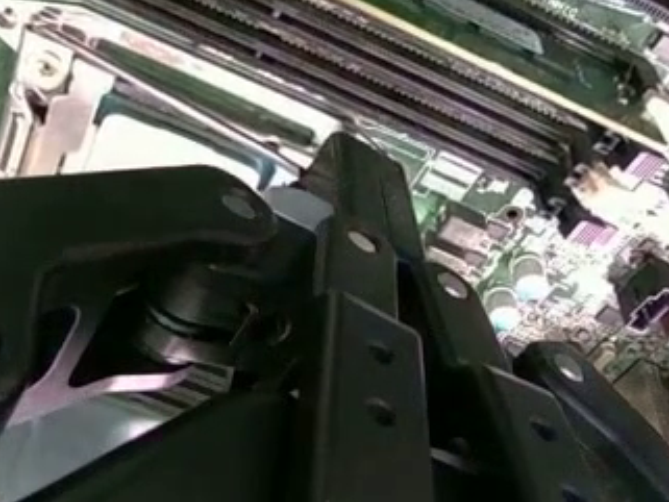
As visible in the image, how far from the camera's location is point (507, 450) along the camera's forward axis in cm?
9.1

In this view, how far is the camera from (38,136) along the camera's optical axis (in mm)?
190

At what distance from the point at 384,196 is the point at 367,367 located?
6.0 centimetres

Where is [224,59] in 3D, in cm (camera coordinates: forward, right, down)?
(18.2, -2.5, -4.3)

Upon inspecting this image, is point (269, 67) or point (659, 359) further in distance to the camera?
point (659, 359)

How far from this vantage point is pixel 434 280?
0.128 metres

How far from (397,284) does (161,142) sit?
90 mm

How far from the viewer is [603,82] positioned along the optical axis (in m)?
0.162

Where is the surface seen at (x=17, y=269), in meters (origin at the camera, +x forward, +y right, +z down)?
(0.083, -0.032, 0.002)

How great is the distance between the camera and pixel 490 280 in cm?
21.9

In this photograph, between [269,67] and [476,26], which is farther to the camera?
[269,67]

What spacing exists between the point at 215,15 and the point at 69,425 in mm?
146

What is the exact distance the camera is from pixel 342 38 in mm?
173

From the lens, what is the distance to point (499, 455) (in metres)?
0.092

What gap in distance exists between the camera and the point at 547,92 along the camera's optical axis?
14.7 centimetres

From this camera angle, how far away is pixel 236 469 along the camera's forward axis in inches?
3.11

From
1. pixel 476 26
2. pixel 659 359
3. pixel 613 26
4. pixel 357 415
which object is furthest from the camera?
pixel 659 359

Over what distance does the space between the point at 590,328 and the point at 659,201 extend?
0.146ft

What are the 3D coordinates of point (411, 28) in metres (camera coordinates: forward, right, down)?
(0.140, 0.013, -0.038)

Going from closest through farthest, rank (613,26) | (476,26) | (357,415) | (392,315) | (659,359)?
(357,415) < (392,315) < (476,26) < (613,26) < (659,359)

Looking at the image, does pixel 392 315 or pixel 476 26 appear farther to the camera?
pixel 476 26

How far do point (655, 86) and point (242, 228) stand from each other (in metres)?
0.100
